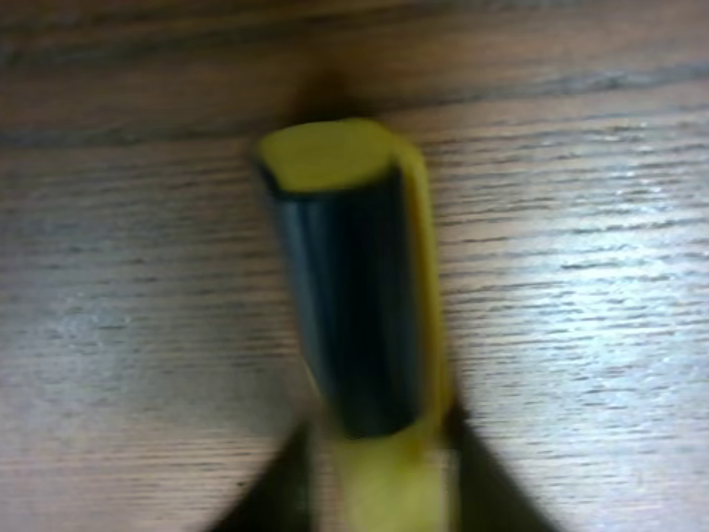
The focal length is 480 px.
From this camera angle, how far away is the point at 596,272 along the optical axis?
0.236 ft

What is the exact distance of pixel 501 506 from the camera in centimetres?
6.1

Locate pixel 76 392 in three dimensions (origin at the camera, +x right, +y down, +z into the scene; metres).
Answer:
(-0.053, 0.024, 0.094)

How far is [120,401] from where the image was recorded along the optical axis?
0.311ft

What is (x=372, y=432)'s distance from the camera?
3.12 inches

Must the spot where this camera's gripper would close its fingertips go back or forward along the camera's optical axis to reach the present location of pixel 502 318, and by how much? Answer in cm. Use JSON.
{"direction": "back", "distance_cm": 1.7}

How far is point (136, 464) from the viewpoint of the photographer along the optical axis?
105 mm

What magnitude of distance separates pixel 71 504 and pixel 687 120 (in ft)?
0.471

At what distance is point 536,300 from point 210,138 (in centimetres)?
5.5

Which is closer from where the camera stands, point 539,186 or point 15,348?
point 539,186

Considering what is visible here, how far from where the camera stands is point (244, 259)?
0.075 m

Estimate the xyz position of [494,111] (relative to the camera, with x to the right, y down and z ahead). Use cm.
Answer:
(1.8, -2.0, 6.0)

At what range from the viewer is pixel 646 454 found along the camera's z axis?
0.095 m

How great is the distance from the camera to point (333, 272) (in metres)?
0.064

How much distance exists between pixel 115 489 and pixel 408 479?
0.228 ft

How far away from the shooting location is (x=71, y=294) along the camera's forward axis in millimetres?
81

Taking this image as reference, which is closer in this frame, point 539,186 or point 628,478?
point 539,186

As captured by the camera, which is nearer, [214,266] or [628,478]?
[214,266]

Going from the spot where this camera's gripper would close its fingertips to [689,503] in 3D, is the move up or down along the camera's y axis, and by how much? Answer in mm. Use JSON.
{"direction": "down", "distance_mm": 19}

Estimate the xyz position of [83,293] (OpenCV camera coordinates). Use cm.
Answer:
(-4.4, 0.4, 8.1)

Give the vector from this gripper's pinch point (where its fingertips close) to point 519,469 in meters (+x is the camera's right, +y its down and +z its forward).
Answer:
(0.029, 0.009, 0.005)

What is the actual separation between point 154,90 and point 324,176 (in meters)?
0.025

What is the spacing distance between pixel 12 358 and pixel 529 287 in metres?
0.092

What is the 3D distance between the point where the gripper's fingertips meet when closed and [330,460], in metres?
0.012

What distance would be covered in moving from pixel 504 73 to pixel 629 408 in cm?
6.8
